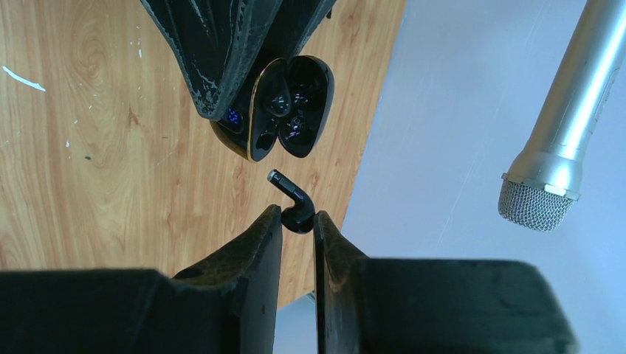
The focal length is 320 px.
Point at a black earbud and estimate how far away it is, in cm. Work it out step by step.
Location: (296, 217)
Endpoints: (286, 177), (304, 233)
Size in pixels = sqrt((304 - 286)**2 + (233 - 177)**2) = 59 px
Real size ~ 2.6 cm
Distance = focal length * real size / size in pixels = 320 * 2.6 / 59 = 14.1 cm
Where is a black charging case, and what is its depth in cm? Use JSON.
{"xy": [279, 108], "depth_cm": 12.4}
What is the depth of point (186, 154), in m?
0.44
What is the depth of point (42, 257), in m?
0.37
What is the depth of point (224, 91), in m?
0.12
